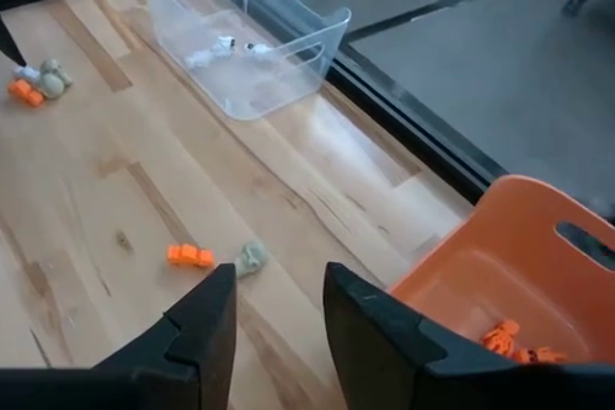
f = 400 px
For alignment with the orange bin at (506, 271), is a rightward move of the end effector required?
yes
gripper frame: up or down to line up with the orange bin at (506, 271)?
down
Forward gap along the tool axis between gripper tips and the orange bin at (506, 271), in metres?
0.187m
